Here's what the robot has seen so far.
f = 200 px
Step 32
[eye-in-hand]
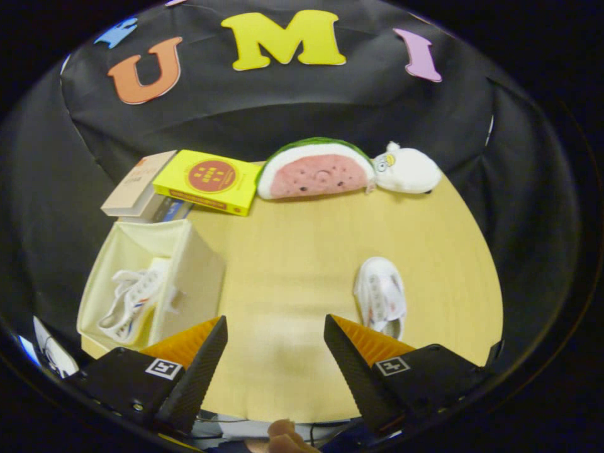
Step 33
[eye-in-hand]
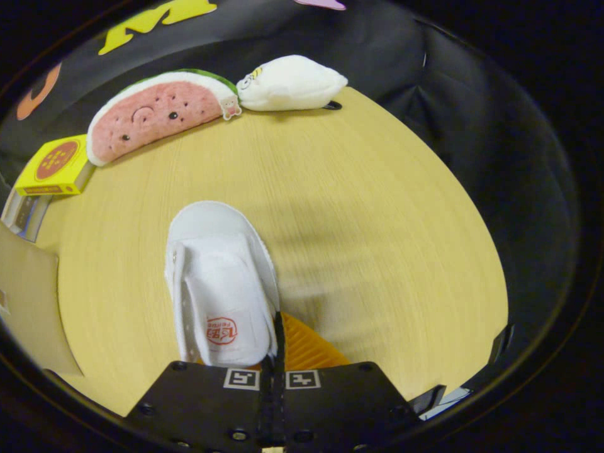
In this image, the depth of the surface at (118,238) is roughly 172mm.
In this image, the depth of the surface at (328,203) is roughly 223mm.
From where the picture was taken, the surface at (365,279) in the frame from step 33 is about 177mm away.
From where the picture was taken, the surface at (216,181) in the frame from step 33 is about 230mm away.
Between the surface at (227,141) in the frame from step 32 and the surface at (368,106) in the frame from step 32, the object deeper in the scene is the surface at (227,141) in the frame from step 32.
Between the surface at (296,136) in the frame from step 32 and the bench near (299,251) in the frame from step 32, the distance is 498mm.
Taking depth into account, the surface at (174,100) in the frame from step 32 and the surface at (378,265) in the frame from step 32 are 835mm apart.
